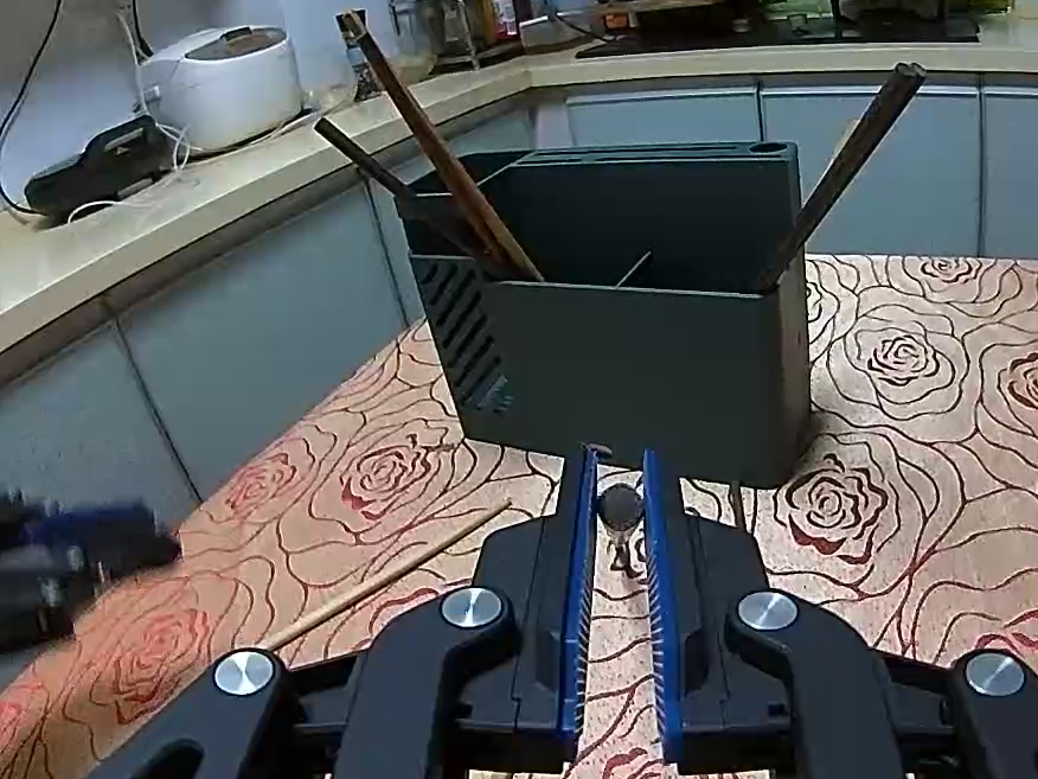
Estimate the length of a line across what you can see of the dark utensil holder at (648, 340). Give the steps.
Actual span ~ 16.4 cm
Opposite edges: (599, 149), (608, 451)
Span in pixels = sqrt((608 - 599)**2 + (451 - 149)**2) = 302 px
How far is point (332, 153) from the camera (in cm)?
92.1
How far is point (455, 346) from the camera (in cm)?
41.8
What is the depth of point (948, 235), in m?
1.112
